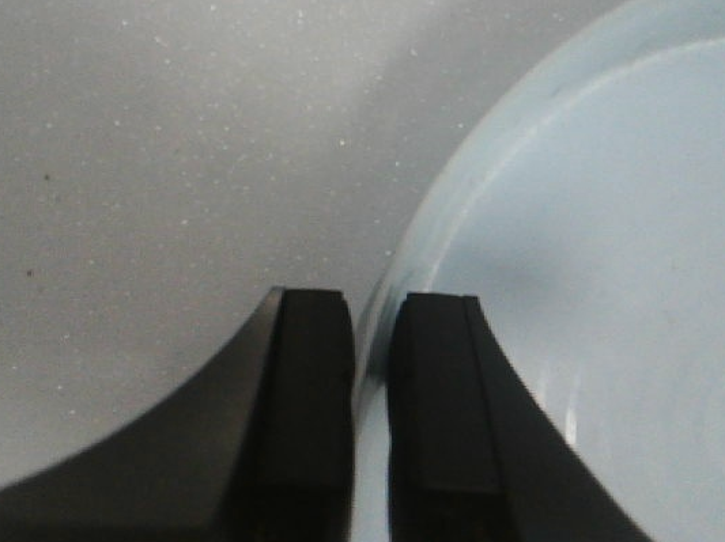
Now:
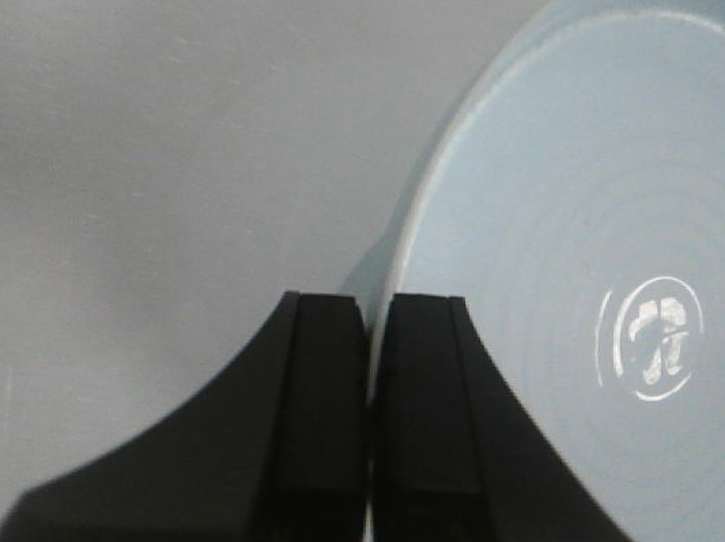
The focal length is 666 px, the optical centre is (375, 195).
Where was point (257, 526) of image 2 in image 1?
on the gripper
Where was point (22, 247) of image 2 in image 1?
out of view
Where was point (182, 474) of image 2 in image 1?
on the gripper
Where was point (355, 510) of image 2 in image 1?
on the gripper
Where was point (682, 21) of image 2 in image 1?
out of view
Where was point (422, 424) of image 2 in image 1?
on the gripper
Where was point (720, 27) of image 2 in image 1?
out of view
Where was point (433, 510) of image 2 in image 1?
on the gripper
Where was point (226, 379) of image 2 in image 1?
on the gripper
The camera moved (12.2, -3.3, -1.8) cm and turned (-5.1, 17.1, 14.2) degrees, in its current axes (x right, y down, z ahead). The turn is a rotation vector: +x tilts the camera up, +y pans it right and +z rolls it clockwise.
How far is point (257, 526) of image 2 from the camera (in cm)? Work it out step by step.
In image 1: it moves with the camera, so can't triangulate
Depth by eye ≈ 6.4 cm
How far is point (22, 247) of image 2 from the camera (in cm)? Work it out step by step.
In image 1: out of view, so can't triangulate
Depth by eye ≈ 16.9 cm
